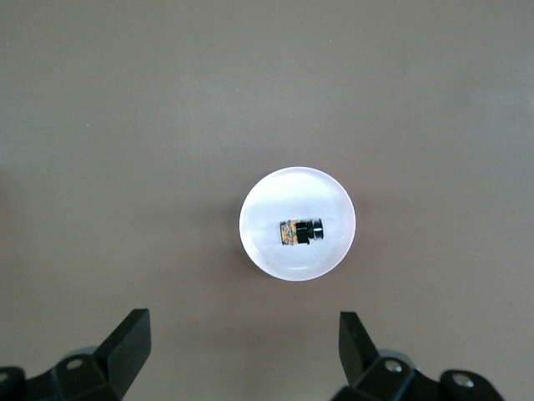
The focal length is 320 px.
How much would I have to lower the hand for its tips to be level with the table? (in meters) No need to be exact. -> 0.37 m
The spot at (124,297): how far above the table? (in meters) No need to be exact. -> 0.00 m
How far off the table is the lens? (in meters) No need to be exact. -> 0.52 m
